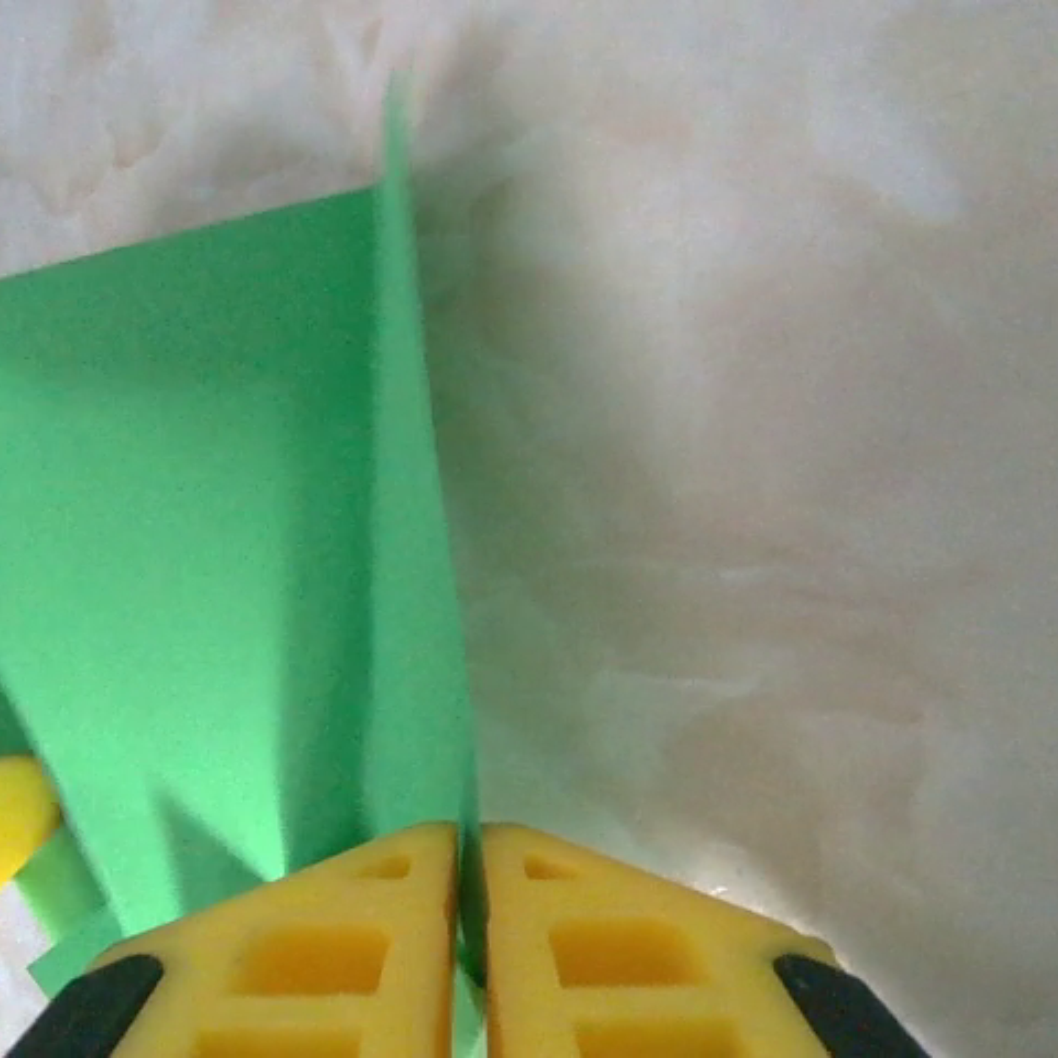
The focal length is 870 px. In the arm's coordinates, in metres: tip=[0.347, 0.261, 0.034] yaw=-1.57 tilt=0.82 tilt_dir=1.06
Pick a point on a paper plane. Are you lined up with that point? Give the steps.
Paper plane: at (157, 486)
Spot straight below the gripper: (590, 807)
Gap right in the image ~ -0.048 m
Gap up in the image ~ 0.041 m
Image right, in the arm's axes = (cos(yaw), sin(yaw)) = (cos(-1.57), sin(-1.57)) = (0.001, -1.000)
Image up, in the arm's axes = (-sin(yaw), cos(yaw)) = (1.000, 0.001)
Move = gap right * image right + gap up * image up = -0.048 * (0.001, -1.000) + 0.041 * (1.000, 0.001) = (0.041, 0.048) m
Target = tip + move = (0.347, 0.261) + (0.041, 0.048) = (0.388, 0.309) m
Length of the move = sqrt(0.041**2 + 0.048**2) = 0.063 m
Lined up (within 0.02 m)? 0.063 >= 0.02, so no
